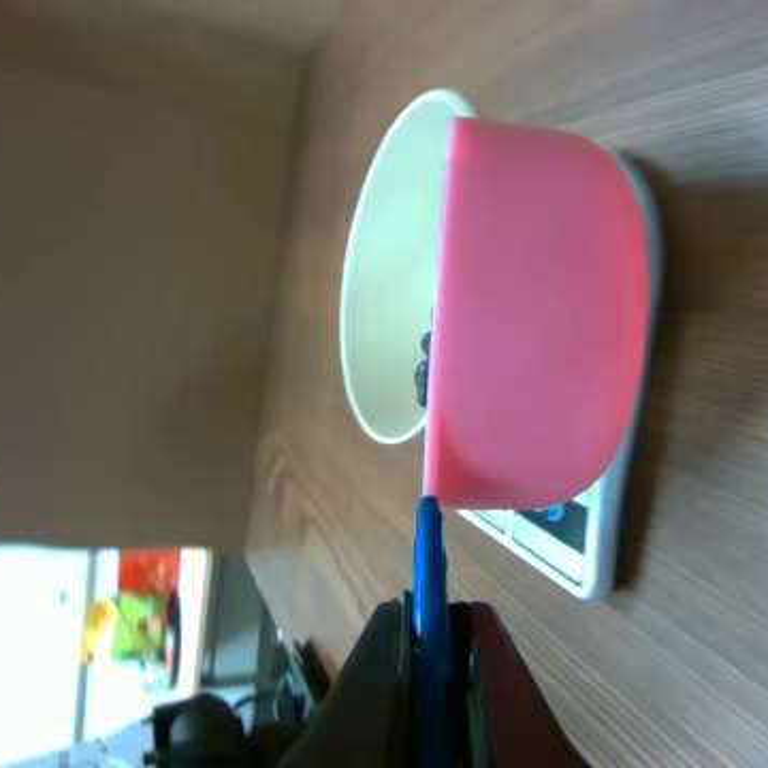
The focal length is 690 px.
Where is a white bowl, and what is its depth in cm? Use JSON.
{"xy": [395, 222], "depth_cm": 39.6}
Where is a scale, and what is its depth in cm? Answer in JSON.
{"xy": [562, 536], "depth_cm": 34.0}
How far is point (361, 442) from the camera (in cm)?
66.7
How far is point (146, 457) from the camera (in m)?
1.026
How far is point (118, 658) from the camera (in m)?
2.379
